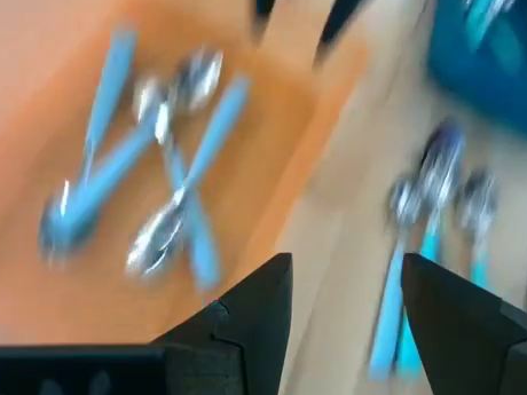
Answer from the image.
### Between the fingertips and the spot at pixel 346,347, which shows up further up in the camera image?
In the camera image, the fingertips appear further up.

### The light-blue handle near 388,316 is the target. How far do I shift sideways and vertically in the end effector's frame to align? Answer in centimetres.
Aligning the claw with the light-blue handle near 388,316 in the tool frame takes 4.3 centimetres right and 11.3 centimetres down.

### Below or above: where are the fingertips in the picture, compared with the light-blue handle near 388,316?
In the picture, the fingertips are above the light-blue handle near 388,316.

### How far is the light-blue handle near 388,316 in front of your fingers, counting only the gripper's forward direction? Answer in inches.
Counting only the direction the gripper points, the light-blue handle near 388,316 is ahead of the jaw tips by 5.1 inches.

